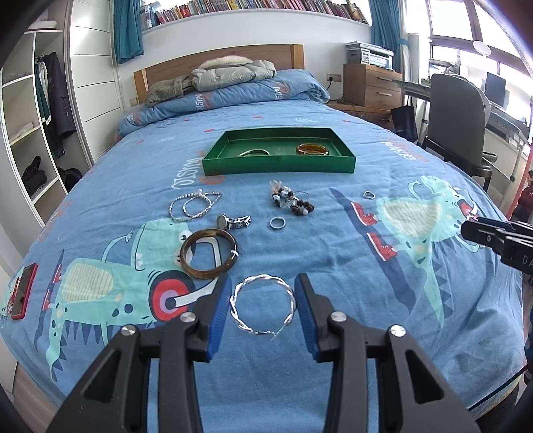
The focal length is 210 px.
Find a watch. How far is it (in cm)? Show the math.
Location: (233, 221)
Endpoints: (216, 221), (250, 224)
Apparent size = sqrt((250 - 216)^2 + (224 - 221)^2) = 34 px
True size: about 4.9 cm
Distance = focal length * true size / apparent size = 210 * 4.9 / 34 = 30.3 cm
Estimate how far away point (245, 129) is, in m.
0.53
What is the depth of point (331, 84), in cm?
165.9
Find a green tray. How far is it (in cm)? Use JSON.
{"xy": [280, 166], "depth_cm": 37.3}
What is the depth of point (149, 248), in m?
0.26
